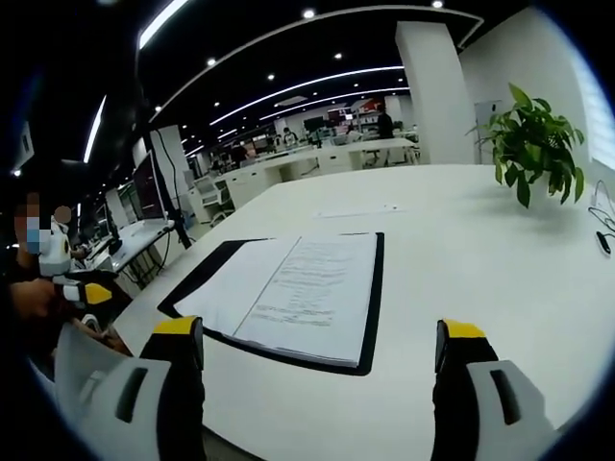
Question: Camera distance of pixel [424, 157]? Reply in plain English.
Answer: Around 251.6 centimetres.

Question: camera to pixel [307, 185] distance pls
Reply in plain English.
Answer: Somewhere near 101.6 centimetres.

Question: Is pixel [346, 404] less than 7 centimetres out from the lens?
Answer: No.

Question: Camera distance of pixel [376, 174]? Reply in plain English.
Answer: 94.2 centimetres.

